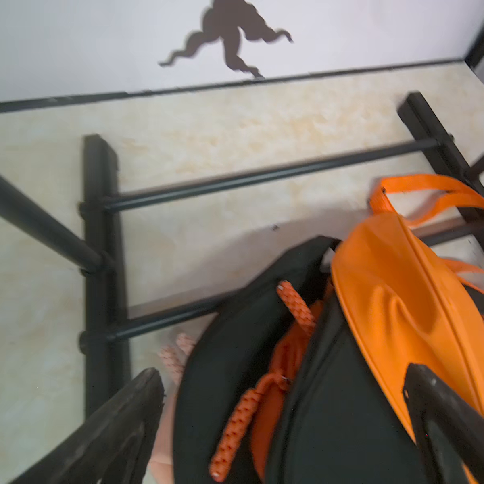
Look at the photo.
### Estimate the distance from the camera to the orange bag near column 415, row 320. Give it in centimetres. Digits only.
20.2

### For the next grasp on the orange bag near column 415, row 320, shift left or shift right?
right

